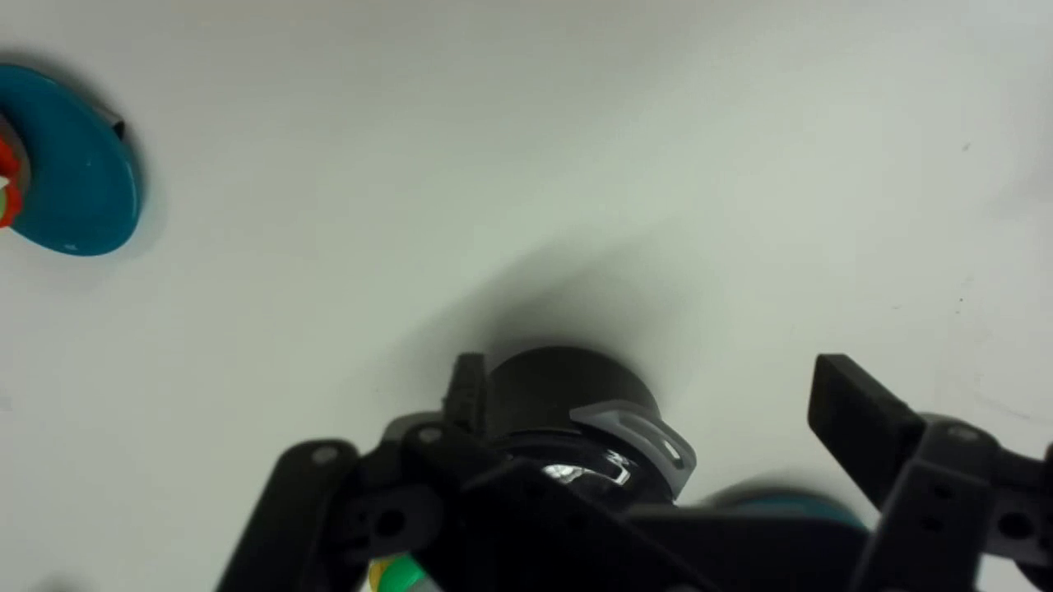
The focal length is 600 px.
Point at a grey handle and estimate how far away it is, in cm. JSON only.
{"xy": [619, 418], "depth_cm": 26.1}
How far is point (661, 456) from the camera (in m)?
0.262
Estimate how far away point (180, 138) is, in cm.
29.8
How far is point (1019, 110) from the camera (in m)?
0.256
